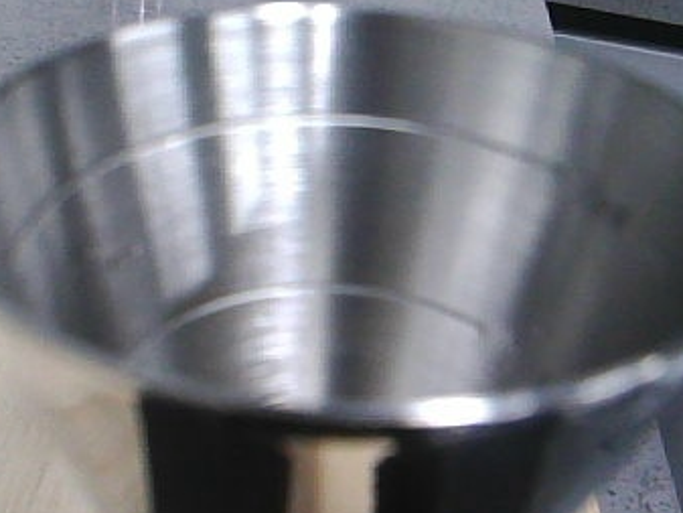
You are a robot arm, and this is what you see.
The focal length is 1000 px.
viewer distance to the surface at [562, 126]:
7 centimeters.
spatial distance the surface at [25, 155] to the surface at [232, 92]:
2 centimeters.
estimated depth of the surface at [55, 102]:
7 centimeters.
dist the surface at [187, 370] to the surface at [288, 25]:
3 centimeters.
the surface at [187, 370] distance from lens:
8 centimeters.
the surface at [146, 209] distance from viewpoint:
8 centimeters.
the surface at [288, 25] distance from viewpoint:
8 centimeters.
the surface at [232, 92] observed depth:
8 centimeters.
